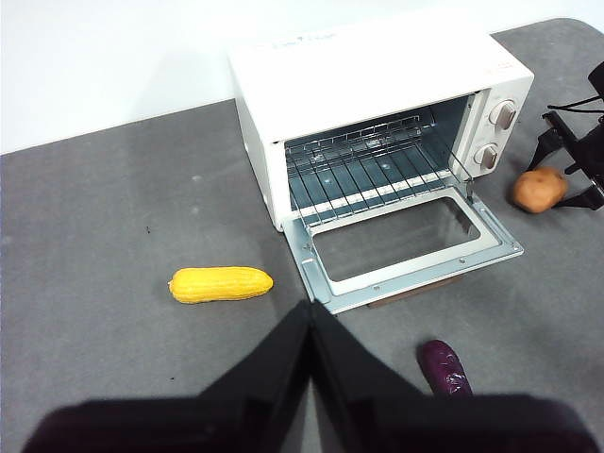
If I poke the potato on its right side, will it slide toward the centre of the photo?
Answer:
Yes
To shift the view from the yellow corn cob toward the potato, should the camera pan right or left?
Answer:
Right
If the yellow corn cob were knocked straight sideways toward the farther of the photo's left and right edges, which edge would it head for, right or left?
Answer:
Right
